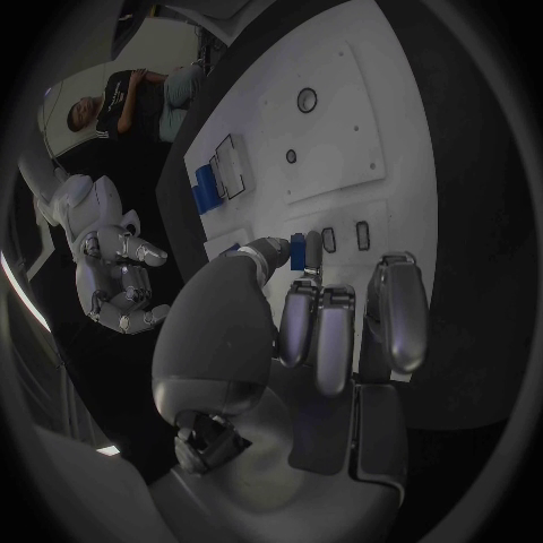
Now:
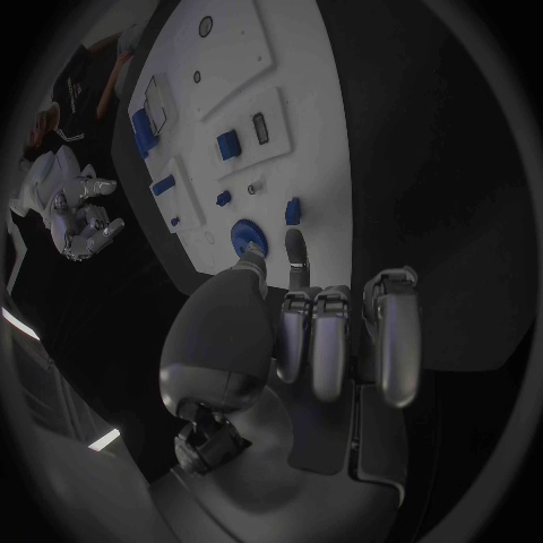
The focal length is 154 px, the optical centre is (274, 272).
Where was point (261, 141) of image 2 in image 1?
[362, 250]
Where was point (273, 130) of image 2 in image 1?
[376, 243]
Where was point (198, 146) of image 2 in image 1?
[279, 227]
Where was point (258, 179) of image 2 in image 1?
[347, 279]
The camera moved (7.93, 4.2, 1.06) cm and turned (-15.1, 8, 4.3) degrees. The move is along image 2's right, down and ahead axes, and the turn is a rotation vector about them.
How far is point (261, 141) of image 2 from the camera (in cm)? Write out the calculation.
Same point in image 1: (362, 250)
Lens distortion: too large to triangulate
Depth ≈ 13.1 cm
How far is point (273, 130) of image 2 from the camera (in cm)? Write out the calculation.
Same point in image 1: (376, 243)
Lens distortion: too large to triangulate
Depth ≈ 12.1 cm
